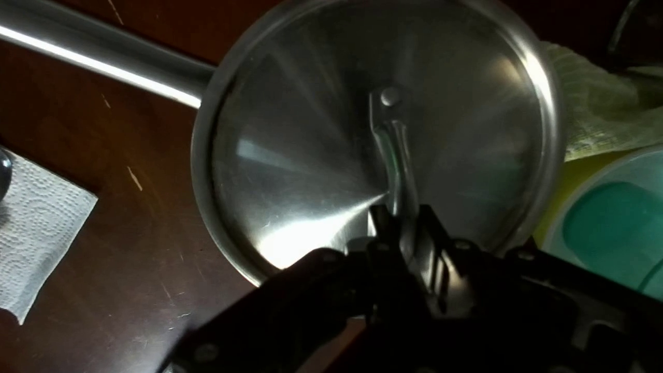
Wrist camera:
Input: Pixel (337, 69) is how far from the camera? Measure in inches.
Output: ~6.6 inches.
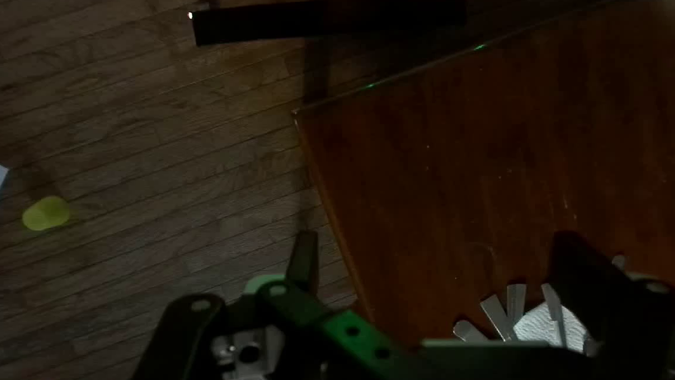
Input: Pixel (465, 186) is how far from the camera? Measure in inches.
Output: ~16.3 inches.
